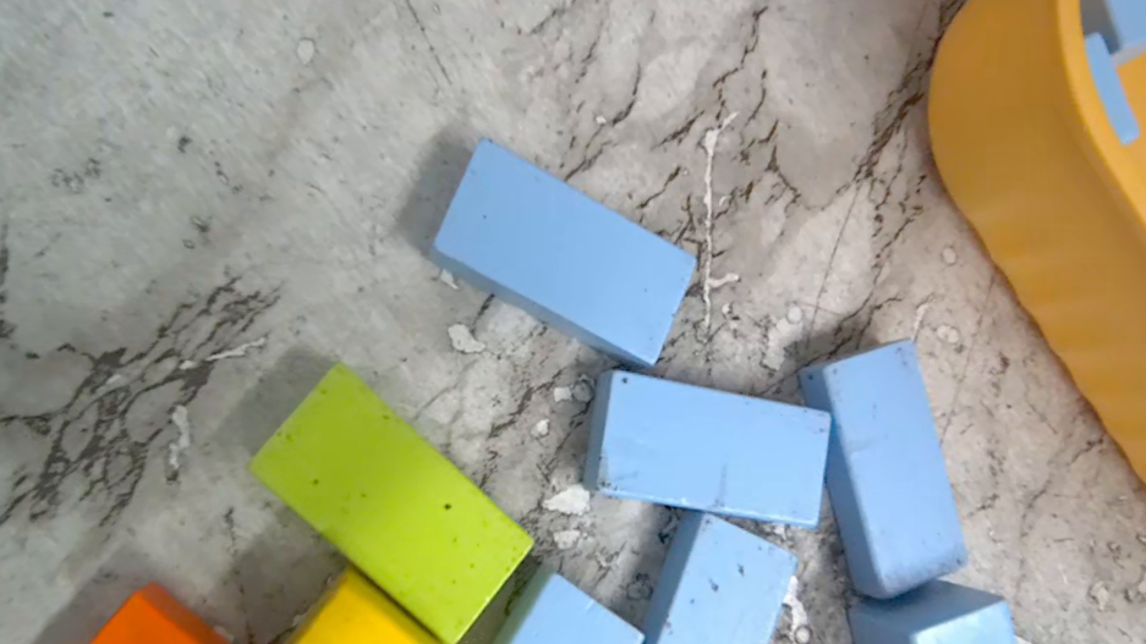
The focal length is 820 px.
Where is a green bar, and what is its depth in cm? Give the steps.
Location: (347, 464)
Endpoints: (292, 414), (494, 594)
Span in pixels = √((494 − 292)² + (594 − 414)²) = 271 px
Physical span ≈ 5.8 cm
Distance from the camera = focal length × physical span / span in pixels = 820 × 5.8 / 271 = 17.5 cm
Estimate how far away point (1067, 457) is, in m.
0.242
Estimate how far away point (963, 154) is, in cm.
21.6
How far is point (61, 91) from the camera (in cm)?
17.9
